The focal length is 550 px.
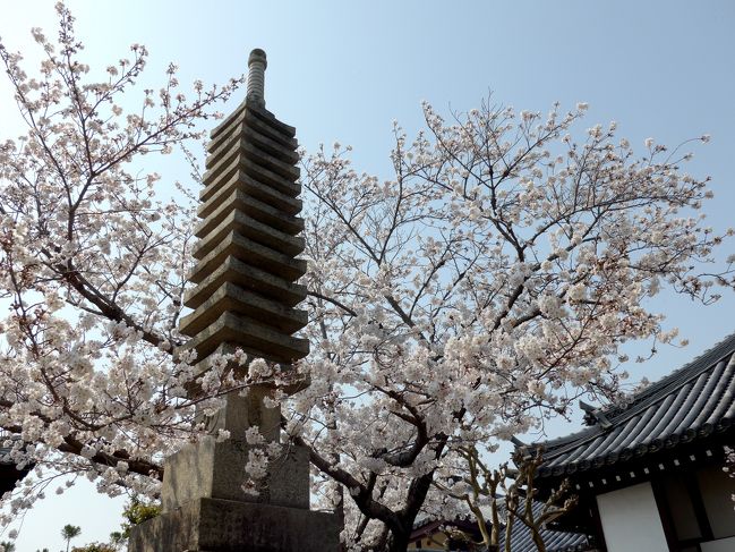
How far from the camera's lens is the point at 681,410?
868 cm

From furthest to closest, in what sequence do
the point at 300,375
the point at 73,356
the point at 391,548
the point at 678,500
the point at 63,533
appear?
the point at 63,533, the point at 678,500, the point at 391,548, the point at 300,375, the point at 73,356

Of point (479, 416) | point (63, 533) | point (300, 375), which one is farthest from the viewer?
point (63, 533)

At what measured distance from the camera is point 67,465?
607 cm

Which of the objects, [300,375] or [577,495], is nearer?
[300,375]

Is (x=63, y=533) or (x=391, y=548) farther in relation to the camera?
(x=63, y=533)

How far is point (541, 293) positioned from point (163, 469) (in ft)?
17.7

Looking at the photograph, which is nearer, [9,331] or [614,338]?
[9,331]

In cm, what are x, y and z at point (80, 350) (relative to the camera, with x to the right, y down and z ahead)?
(-221, 58, 424)

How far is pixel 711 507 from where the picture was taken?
8.10 metres

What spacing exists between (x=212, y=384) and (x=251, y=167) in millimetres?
2474

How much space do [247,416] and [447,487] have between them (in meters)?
6.12

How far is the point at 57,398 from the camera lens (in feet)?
14.3

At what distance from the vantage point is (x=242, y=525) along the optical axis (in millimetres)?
4007

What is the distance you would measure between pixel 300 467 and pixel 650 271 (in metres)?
6.07

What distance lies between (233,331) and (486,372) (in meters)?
2.99

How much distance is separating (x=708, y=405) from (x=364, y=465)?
17.5 ft

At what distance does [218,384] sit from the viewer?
15.1 feet

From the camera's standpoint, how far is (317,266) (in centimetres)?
1037

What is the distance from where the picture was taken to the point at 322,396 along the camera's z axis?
5800mm

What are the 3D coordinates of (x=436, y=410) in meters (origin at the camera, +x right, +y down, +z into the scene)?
(0.76, 1.49, 6.09)

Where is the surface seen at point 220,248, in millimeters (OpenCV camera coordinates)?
(-1435, -264, 5362)

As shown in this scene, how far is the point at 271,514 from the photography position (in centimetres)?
419
